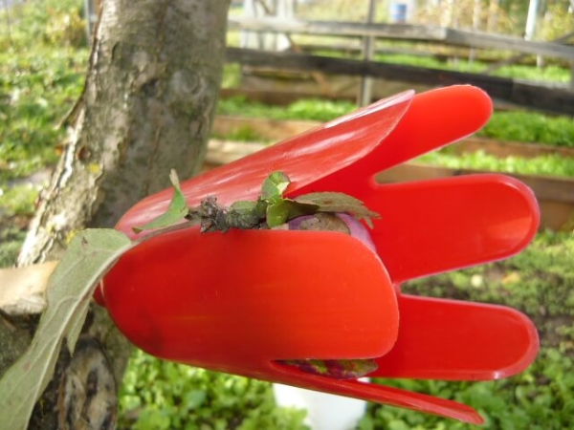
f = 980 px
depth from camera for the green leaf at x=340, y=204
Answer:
Looks like 34.6 centimeters.
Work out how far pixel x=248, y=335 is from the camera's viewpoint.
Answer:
33.5 centimeters.
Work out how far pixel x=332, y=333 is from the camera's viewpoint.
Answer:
I'd estimate 31.6 centimeters.
